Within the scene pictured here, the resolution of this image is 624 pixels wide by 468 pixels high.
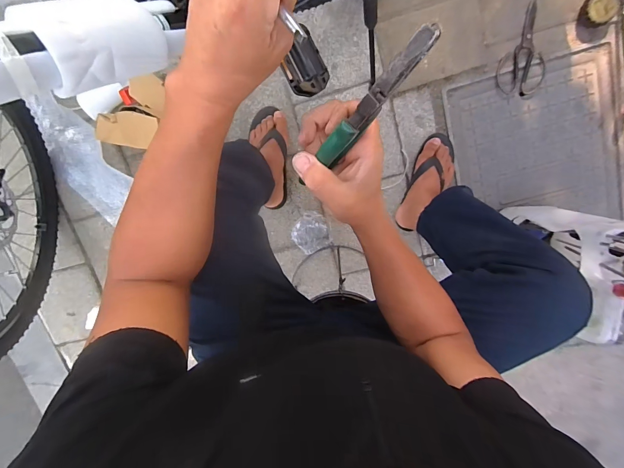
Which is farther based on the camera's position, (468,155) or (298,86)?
(468,155)

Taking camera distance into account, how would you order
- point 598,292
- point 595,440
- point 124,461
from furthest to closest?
point 595,440 > point 598,292 > point 124,461

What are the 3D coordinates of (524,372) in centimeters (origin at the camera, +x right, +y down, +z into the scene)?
(85.5, 56.0, 128.0)

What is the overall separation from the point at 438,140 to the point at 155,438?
0.828 m

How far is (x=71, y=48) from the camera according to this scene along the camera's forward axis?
1.196ft

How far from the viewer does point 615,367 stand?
4.093ft

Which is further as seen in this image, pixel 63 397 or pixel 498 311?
pixel 498 311

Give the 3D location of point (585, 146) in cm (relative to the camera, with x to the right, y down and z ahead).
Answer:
(74.4, -23.8, 86.4)

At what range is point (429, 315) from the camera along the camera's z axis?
1.348ft

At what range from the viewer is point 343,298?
68.6 cm

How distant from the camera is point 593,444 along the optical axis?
147.5cm

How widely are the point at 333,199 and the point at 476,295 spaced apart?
344 mm

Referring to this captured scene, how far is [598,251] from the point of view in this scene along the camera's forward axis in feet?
2.030

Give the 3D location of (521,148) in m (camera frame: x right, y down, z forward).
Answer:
(0.567, -0.232, 0.859)

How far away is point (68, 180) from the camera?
2.964 feet

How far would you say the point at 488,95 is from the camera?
816 millimetres

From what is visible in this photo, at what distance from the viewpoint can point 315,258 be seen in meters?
0.941

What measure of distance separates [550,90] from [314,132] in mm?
837

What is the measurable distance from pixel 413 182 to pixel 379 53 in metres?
0.329

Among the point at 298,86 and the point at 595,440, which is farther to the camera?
the point at 595,440

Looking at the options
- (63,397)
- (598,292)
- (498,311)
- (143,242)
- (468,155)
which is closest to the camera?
(63,397)

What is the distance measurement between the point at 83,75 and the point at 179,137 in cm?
21.4

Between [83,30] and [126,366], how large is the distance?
0.380 m
